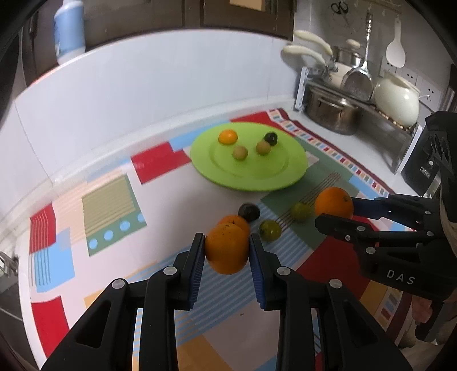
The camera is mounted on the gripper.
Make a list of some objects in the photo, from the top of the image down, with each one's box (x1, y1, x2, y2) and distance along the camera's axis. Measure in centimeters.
- stainless steel pot: [306, 87, 360, 135], 39.6 cm
- green plate: [190, 122, 308, 191], 30.9 cm
- black round fruit: [264, 132, 278, 146], 33.6 cm
- green round fruit: [256, 140, 271, 156], 31.1 cm
- green round fruit: [232, 146, 248, 161], 30.3 cm
- green round fruit: [290, 202, 312, 222], 21.9 cm
- black round fruit: [238, 203, 260, 223], 21.8 cm
- green round fruit: [259, 220, 282, 242], 19.9 cm

